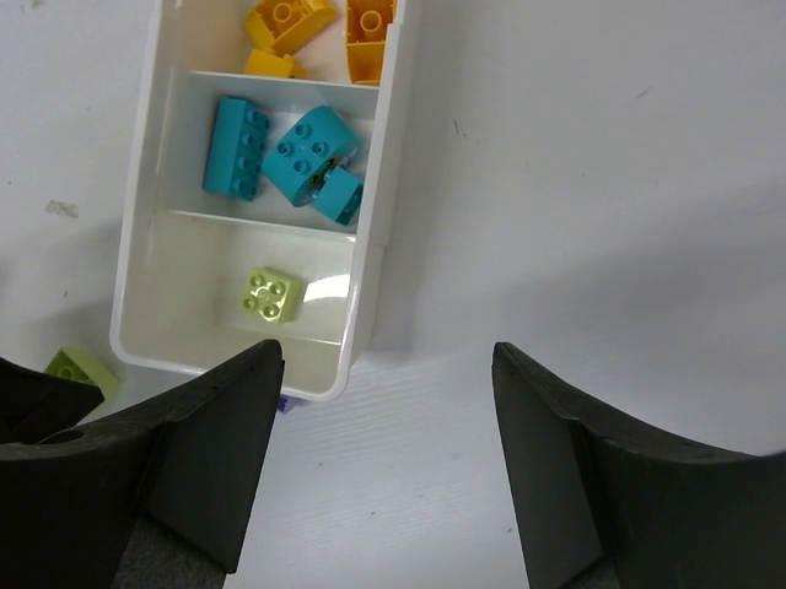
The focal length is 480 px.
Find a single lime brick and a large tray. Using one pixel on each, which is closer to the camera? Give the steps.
Single lime brick: pixel (272, 296), depth ≈ 33.5 cm
Large tray: pixel (378, 184), depth ≈ 25.4 cm
Comparison: 25.4 < 33.5
Closer: large tray
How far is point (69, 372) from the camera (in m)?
0.364
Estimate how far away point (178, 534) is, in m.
0.082
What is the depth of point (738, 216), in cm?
30.3
